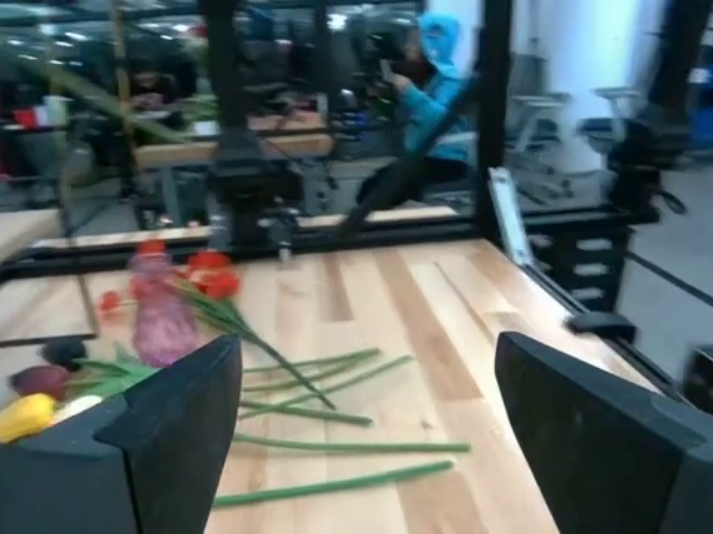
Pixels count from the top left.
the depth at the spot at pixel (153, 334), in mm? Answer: 434 mm
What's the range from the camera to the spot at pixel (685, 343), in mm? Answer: 2026 mm
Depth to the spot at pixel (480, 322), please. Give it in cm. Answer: 52.1 cm
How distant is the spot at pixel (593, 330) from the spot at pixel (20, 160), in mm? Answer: 4979 mm
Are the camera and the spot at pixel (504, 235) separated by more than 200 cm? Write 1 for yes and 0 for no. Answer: 0
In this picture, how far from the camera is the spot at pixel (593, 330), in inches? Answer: 19.2 in
